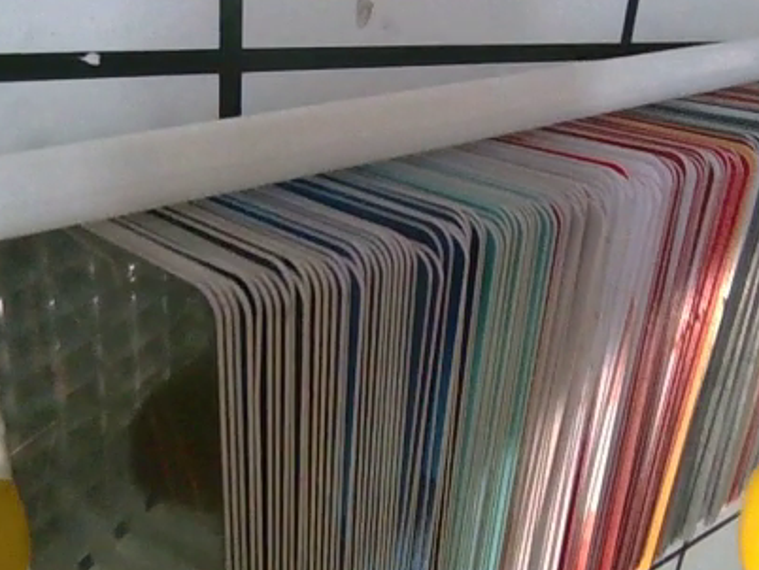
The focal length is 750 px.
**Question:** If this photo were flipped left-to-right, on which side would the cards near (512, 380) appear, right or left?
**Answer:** left

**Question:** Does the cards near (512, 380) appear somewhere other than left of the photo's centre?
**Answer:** yes

